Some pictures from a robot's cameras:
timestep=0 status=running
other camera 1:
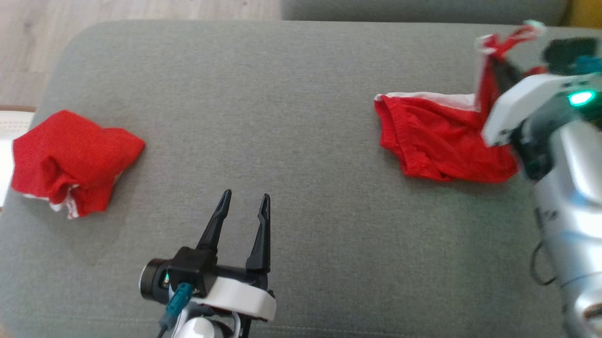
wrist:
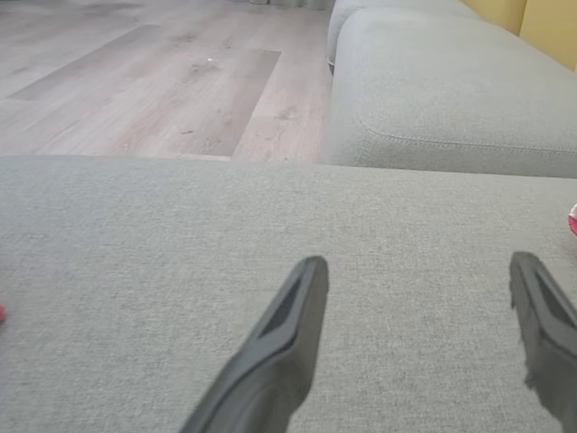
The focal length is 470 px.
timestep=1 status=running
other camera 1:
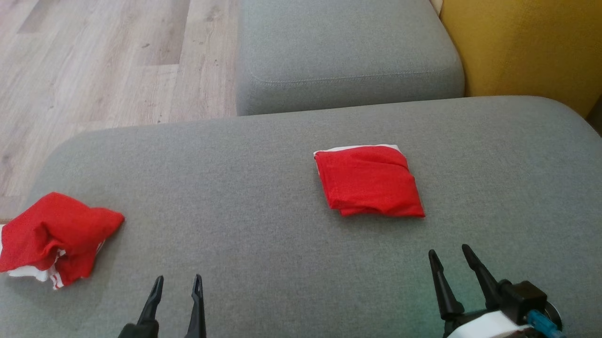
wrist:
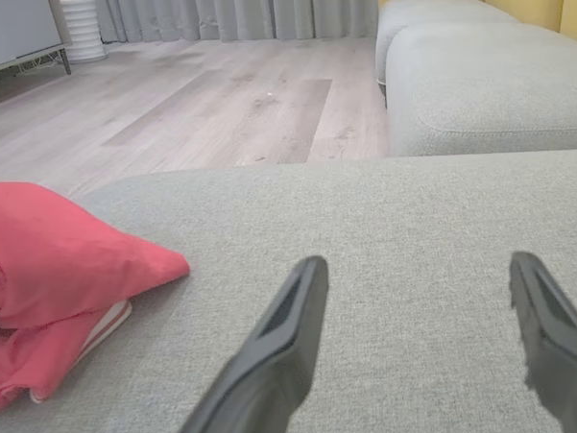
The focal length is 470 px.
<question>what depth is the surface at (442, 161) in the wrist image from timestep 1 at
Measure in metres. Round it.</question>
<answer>~0.5 m.</answer>
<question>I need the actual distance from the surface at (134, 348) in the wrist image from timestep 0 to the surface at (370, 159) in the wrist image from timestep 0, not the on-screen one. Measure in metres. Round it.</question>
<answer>~0.5 m.</answer>
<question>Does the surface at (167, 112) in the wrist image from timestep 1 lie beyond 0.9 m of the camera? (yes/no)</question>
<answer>Yes.</answer>
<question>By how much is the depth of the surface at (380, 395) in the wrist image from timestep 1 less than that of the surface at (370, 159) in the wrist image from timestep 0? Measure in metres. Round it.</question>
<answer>0.4 m.</answer>
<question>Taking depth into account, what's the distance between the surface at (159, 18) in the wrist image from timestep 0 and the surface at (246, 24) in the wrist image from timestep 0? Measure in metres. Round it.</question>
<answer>~0.5 m.</answer>
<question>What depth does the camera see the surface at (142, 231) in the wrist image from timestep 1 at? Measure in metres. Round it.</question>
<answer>~0.4 m.</answer>
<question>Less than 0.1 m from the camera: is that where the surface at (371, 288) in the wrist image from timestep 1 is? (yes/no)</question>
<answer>No.</answer>
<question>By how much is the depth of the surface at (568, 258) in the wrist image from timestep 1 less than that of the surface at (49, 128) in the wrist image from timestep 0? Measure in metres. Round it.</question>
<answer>1.2 m.</answer>
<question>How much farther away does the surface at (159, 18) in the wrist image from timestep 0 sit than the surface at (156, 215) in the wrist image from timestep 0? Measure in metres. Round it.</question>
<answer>~2.5 m.</answer>
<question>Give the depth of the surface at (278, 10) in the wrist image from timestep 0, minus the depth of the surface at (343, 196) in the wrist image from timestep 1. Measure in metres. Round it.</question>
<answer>3.0 m.</answer>
